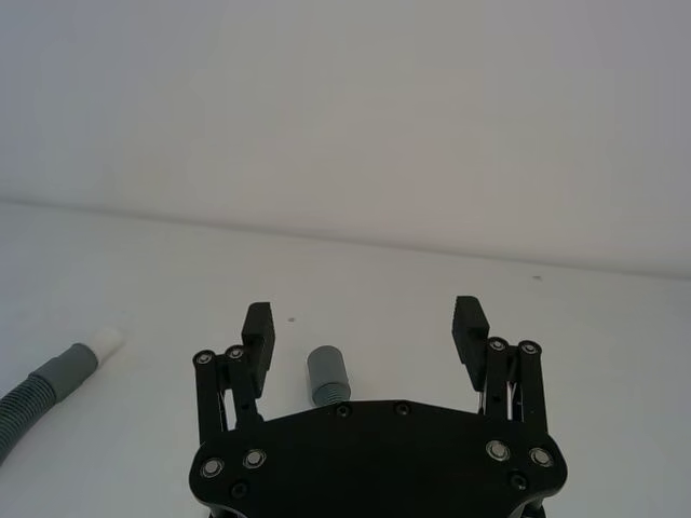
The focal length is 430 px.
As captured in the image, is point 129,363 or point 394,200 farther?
point 394,200

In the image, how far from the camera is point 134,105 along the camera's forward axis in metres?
0.467

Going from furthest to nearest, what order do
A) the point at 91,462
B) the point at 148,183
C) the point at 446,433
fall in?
1. the point at 148,183
2. the point at 91,462
3. the point at 446,433

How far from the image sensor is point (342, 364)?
0.296 meters

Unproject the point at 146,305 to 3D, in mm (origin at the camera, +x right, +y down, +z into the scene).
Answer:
(-181, 43, 381)

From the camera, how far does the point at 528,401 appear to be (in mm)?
129

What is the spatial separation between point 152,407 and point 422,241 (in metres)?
0.318

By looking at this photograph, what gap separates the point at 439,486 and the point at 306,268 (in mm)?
351

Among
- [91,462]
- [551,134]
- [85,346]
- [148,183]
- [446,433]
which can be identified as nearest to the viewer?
[446,433]

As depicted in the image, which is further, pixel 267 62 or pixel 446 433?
pixel 267 62

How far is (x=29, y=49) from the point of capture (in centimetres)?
45.3

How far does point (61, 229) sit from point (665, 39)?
63.7 cm

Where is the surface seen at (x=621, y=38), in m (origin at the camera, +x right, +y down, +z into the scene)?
(0.225, -0.181, 0.345)

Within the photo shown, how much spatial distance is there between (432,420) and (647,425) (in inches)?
10.58

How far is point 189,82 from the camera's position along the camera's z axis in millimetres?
440

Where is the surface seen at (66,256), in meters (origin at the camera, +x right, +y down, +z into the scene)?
(-0.302, -0.003, 0.451)

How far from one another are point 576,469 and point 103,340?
1.167ft

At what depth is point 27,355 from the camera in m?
0.325

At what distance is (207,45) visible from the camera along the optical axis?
415 millimetres

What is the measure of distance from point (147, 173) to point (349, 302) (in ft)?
1.011

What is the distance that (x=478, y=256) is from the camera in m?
0.474

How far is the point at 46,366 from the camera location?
0.949 ft

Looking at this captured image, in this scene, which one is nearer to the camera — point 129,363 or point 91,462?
point 91,462
